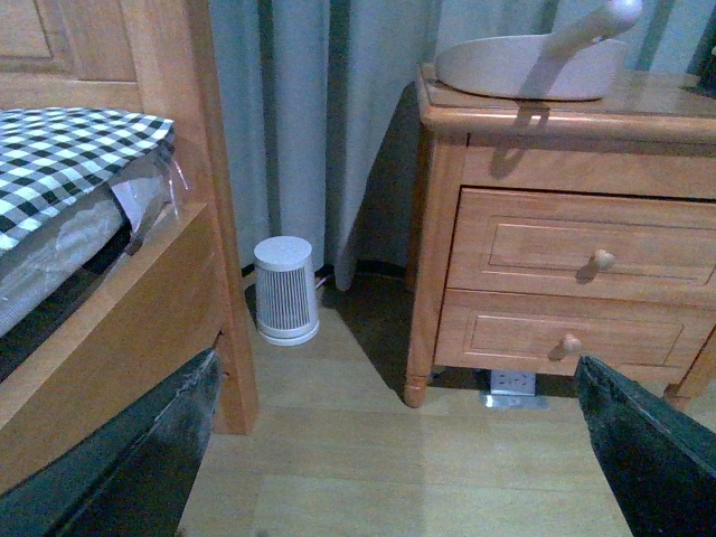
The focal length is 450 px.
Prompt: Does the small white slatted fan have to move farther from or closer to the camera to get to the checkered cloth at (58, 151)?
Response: closer

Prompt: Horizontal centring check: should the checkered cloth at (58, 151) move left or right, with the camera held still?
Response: right

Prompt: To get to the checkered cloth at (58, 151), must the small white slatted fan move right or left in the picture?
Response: left

